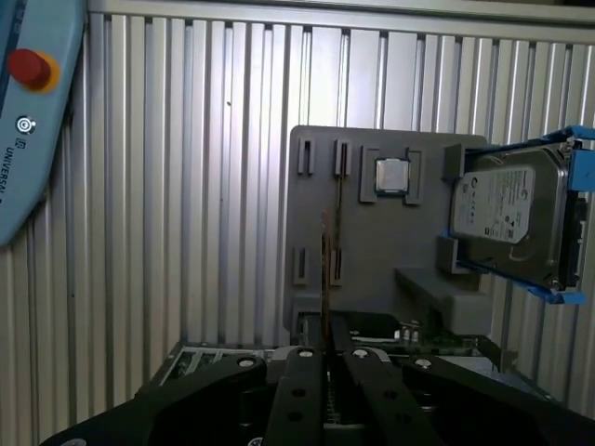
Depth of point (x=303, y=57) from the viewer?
Its depth is about 37.1 cm.
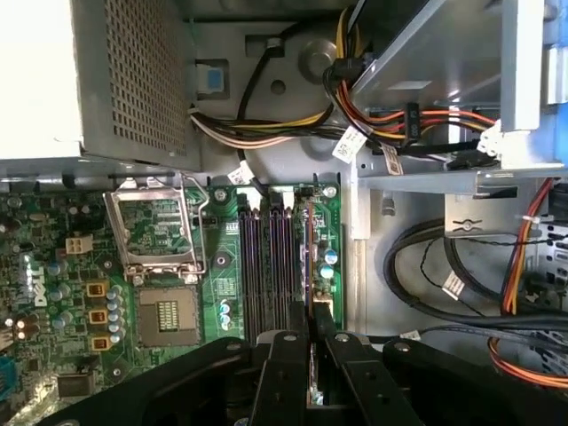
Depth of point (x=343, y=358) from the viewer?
Its depth is about 10.3 cm.
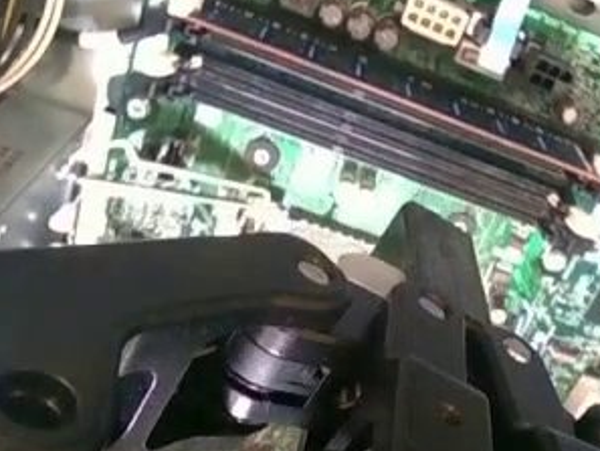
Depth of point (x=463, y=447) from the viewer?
Its depth is about 8.3 cm.
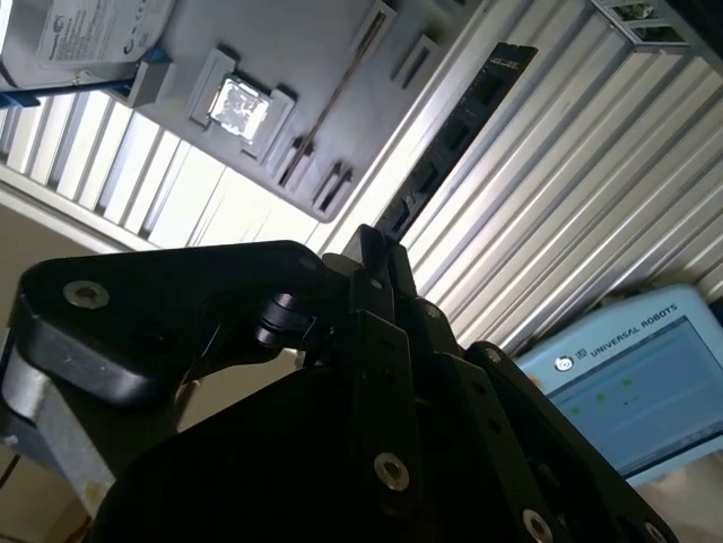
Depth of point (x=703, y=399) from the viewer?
Its depth is about 42.6 cm.
